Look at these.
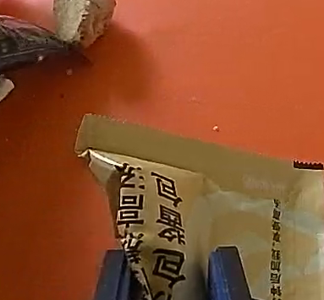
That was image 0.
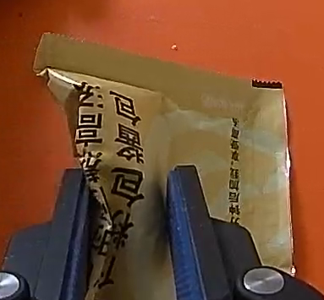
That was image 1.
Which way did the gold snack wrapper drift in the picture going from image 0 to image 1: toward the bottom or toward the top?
Toward the top.
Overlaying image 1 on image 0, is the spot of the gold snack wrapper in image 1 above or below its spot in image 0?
Above.
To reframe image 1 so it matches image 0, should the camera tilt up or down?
Up.
